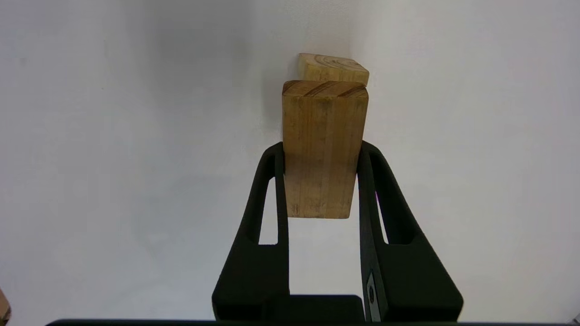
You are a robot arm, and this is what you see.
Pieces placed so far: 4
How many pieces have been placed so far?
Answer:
So far, 4 pieces have been placed.
What's the camera's distance to the point at <210, 195>? I need it in cm. Number only.
Answer:
19.8
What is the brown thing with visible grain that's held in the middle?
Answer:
A wooden block
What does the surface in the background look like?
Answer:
A plain, whitish surface
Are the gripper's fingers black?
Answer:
Yes, they are black
Answer this for the image: the rectangular building blocks at <322, 149> closer to the camera than the point at <456, 174>? (yes/no)
Answer:
Yes
How far is the rectangular building blocks at <322, 149> away from the point at <143, 74>? I need it in cm. Number only.
Answer:
10.8
